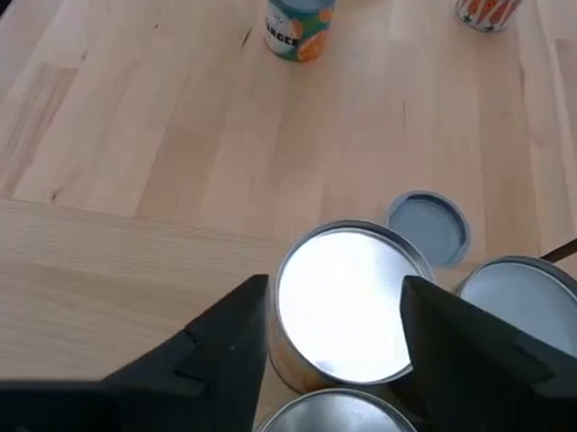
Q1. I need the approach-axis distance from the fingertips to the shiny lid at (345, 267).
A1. 6.3 cm

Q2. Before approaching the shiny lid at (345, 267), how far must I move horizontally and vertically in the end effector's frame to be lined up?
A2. 1.0 cm to the right, 2.6 cm down

